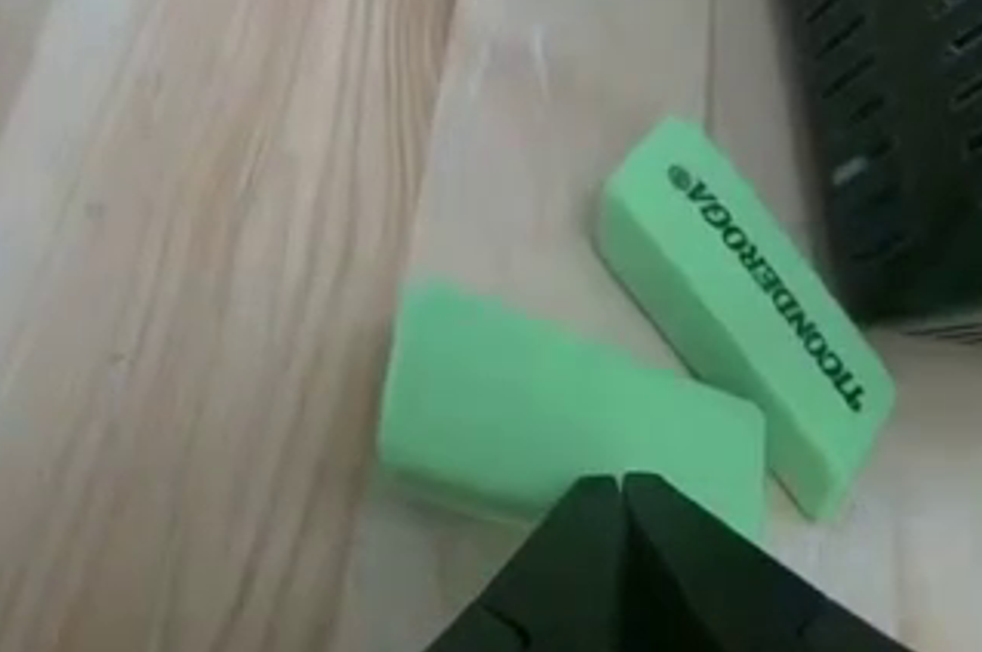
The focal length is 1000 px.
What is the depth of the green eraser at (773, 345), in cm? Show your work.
Actual span ≈ 5.0 cm
Endpoints: (628, 161), (863, 458)
Span in pixels = √((863 − 628)² + (458 − 161)²) = 379 px
Distance from the camera = focal length × actual span / span in pixels = 1000 × 5.0 / 379 = 13.2 cm
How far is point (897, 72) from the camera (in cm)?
14.2
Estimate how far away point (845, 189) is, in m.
0.151
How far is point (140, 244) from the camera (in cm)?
9.3
